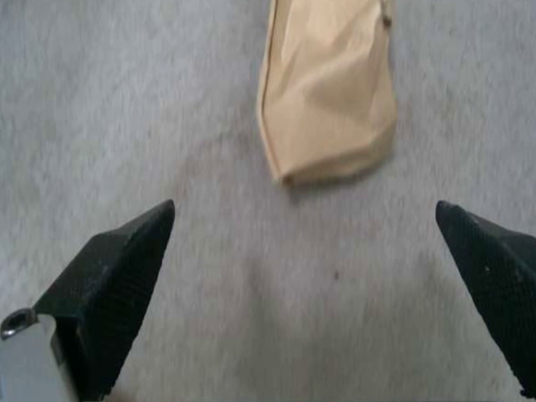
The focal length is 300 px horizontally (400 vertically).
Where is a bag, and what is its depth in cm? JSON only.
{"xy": [329, 99], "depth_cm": 15.9}
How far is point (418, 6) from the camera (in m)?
0.219
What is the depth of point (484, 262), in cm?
9.3
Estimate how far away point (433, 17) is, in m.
0.216
